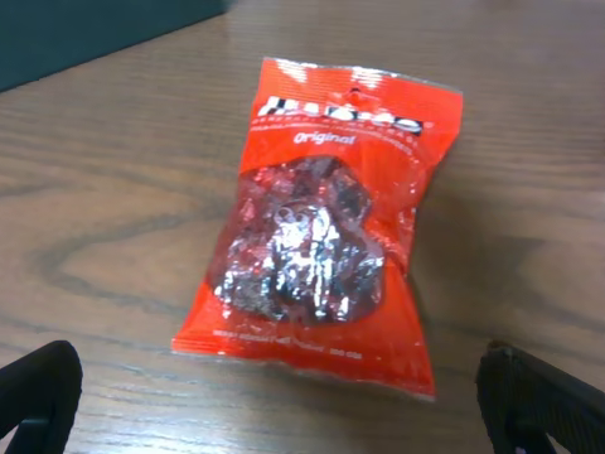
TCP lateral offset to the red snack bag at (304,304) ... Right: 0.011 meters
the red snack bag at (304,304) along-axis offset from the gripper tips ... 0.071 meters
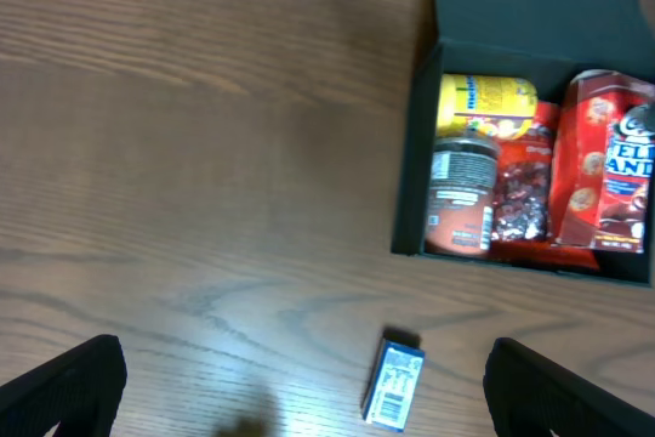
TCP lateral offset to the red snack bag at (607,146) ... Right: 0.246 meters
the red snack bag at (607,146) along-axis offset from the gripper tips ... 0.236 meters
